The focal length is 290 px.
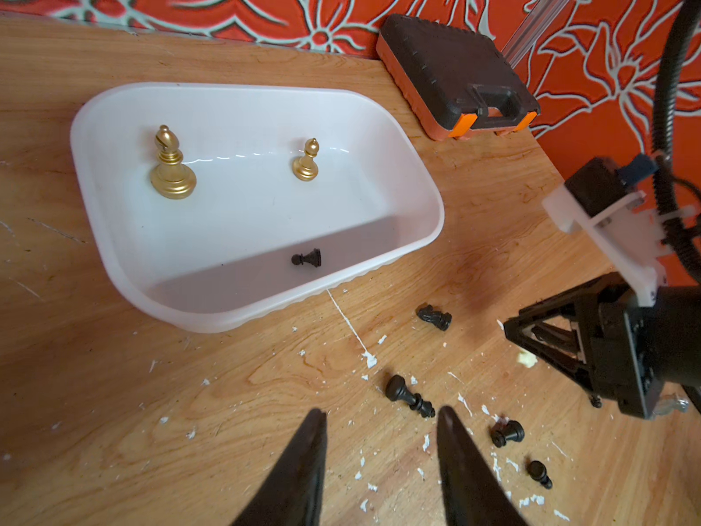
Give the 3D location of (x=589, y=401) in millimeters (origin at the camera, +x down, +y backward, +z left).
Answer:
(152, -321, -280)

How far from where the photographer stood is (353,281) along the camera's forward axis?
10.85 inches

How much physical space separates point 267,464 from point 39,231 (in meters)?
0.201

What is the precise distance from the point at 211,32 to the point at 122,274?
33.1cm

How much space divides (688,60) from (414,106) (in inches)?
18.15

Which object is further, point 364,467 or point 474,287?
point 474,287

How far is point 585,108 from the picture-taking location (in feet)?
1.774

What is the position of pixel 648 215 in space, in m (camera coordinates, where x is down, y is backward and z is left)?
(-0.028, -0.168, -0.191)

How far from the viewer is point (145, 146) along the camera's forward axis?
230 mm

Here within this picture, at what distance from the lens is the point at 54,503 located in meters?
0.165

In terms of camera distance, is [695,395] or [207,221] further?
[695,395]

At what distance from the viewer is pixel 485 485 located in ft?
0.206

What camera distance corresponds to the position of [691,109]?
422 mm

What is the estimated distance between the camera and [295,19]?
38.4cm

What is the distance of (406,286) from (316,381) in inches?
4.81

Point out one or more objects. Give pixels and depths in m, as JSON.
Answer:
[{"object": "black pawn", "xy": [308, 260], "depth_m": 0.259}, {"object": "storage box", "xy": [428, 200], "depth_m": 0.274}]

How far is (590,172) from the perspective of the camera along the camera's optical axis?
0.191 metres

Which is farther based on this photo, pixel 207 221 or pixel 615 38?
pixel 615 38
